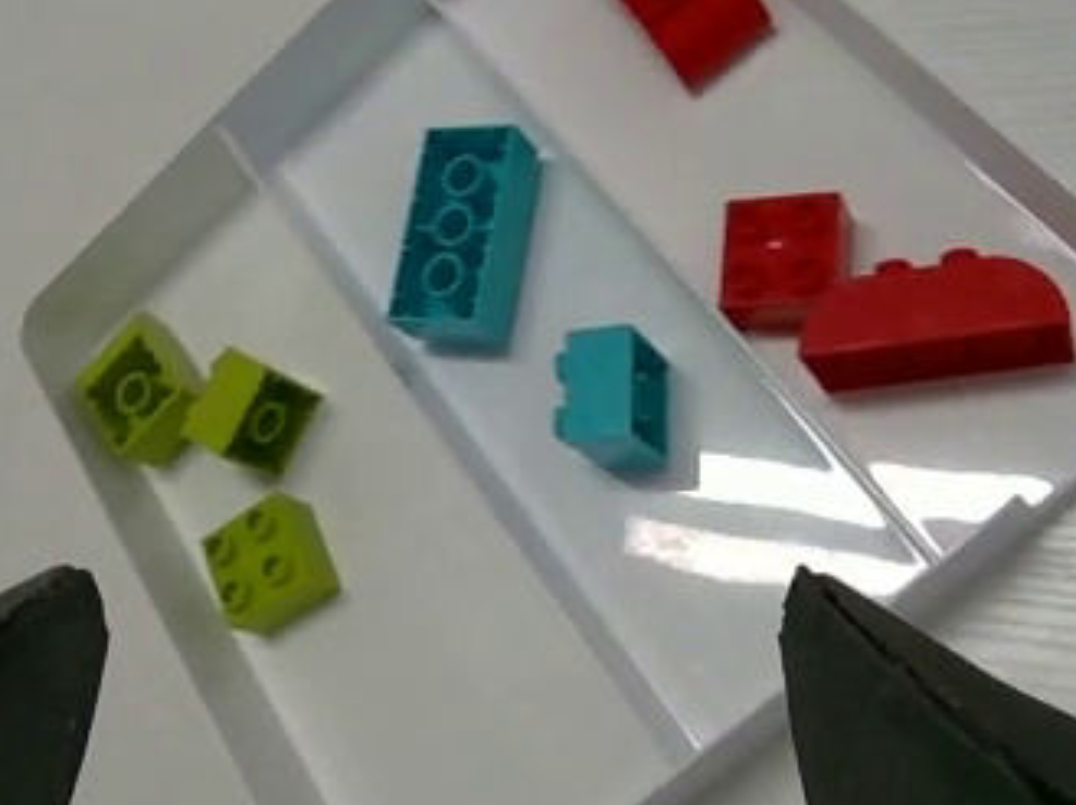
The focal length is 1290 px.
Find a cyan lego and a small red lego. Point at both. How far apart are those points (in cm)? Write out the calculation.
Cyan lego: pixel (613, 374), depth ≈ 34.0 cm
Small red lego: pixel (789, 243), depth ≈ 34.1 cm
Difference in the image plane ≈ 5.9 cm
Depth difference = 34.1 - 34.0 = 0.1 cm
Distance = √(difference in the image plane² + depth difference²) = √(5.9² + 0.1²) = 5.9 cm
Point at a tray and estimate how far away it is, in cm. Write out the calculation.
Pixel: (541, 656)
Edges: (174, 636), (910, 64)
Span in pixels = √((910 - 174)² + (636 - 64)²) = 932 px
True span ≈ 27.0 cm
Depth = focal length × true span / span in pixels = 1290 × 27.0 / 932 = 37.4 cm
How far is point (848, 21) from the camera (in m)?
0.35
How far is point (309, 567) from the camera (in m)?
0.39
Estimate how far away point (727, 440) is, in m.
0.35
